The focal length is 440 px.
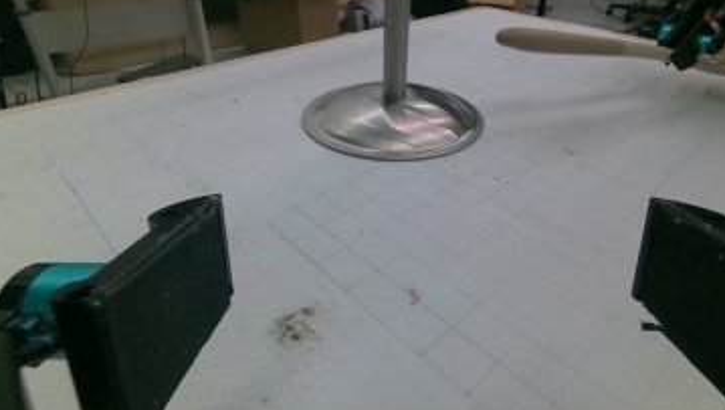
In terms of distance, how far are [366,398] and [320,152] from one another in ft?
0.630

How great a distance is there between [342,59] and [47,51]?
163.8cm

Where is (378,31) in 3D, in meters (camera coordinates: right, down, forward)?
(0.023, -0.239, 0.594)

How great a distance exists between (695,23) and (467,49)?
0.235 meters

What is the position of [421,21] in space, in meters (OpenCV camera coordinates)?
(0.088, -0.277, 0.647)

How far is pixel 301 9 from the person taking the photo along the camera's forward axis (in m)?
2.169

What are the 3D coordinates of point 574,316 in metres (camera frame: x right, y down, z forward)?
(0.097, 0.051, 0.196)

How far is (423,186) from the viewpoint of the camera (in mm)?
283

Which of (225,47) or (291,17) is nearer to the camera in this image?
(291,17)

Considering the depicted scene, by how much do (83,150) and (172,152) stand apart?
65mm

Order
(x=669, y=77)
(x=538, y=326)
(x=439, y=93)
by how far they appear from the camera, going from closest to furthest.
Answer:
(x=538, y=326)
(x=439, y=93)
(x=669, y=77)

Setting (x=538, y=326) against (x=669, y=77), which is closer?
(x=538, y=326)

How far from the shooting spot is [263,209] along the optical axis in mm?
265

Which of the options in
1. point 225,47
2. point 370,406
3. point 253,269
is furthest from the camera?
point 225,47

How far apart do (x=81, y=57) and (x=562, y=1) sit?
3413 mm

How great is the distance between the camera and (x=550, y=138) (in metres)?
0.337

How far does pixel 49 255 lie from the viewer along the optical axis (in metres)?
0.235

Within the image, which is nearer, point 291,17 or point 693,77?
point 693,77

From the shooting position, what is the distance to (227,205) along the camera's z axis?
269 millimetres

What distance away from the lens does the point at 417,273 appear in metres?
0.219

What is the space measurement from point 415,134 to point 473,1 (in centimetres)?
251.3

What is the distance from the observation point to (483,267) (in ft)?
0.728

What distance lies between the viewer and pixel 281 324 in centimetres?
19.6
